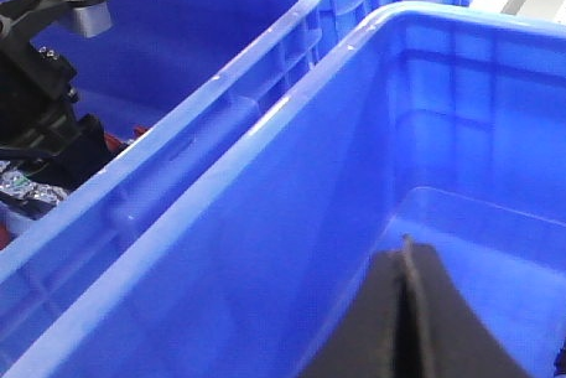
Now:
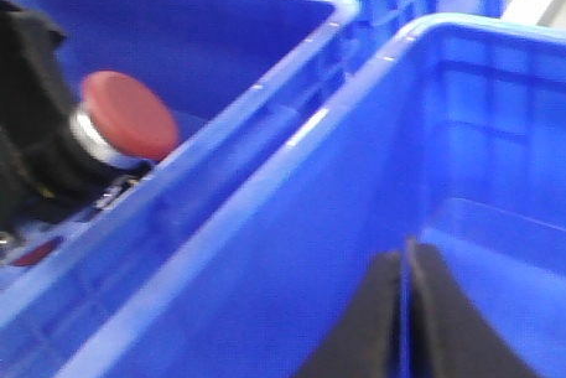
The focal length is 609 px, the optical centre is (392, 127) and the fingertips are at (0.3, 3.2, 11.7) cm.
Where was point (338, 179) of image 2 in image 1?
[300, 169]
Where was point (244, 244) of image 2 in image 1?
[202, 237]
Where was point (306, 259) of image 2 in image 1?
[269, 251]
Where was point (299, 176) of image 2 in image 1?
[259, 167]
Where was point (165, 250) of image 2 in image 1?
[119, 246]
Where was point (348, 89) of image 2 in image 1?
[310, 79]
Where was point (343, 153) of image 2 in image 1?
[305, 143]
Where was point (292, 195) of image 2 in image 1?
[252, 186]
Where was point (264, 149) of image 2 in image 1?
[223, 140]
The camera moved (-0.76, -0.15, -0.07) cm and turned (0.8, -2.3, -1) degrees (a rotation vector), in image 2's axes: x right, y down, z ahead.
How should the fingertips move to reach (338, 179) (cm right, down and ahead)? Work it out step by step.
Same point in image 1: (300, 169)
Lens distortion: small
Corrected for the turn = (300, 169) rotated by (-0.8, 2.3, 1) degrees = (324, 176)
Disparity in x = 324 - 338 = -14 px
Pixels from centre = 324 - 392 = -68 px
Depth = (focal length × move right - pixels from centre × move ahead) / disparity = (609 × (-0.76) - (-68) × (-0.07)) / (-14) = (-462.84 - 4.76) / (-14) = -467.6 / (-14) = 33.4 cm
Right of the camera = (x - centre x) × depth / focal length = (338 - 392) × 33.4 / 609 = -3.0 cm
Down from the camera = (y - centre y) × depth / focal length = (179 - 127) × 33.4 / 609 = 2.9 cm
Offset = (right, down, depth) - fingertips = (-3.0, 2.9, 33.4) - (0.3, 3.2, 11.7) = (-3.3, -0.3, 21.7) cm
Between the fingers? no
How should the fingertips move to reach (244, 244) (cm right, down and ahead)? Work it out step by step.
Same point in image 1: (202, 237)
Lens distortion: small
Corrected for the turn = (202, 237) rotated by (-0.8, 2.3, 1) degrees = (226, 241)
Disparity in x = 226 - 244 = -18 px
Pixels from centre = 226 - 392 = -166 px
Depth = (focal length × move right - pixels from centre × move ahead) / disparity = (609 × (-0.76) - (-166) × (-0.07)) / (-18) = (-462.84 - 11.62) / (-18) = -474.46 / (-18) = 26.4 cm
Right of the camera = (x - centre x) × depth / focal length = (244 - 392) × 26.4 / 609 = -6.4 cm
Down from the camera = (y - centre y) × depth / focal length = (244 - 127) × 26.4 / 609 = 5.1 cm
Offset = (right, down, depth) - fingertips = (-6.4, 5.1, 26.4) - (0.3, 3.2, 11.7) = (-6.7, 1.9, 14.7) cm
Between the fingers? no
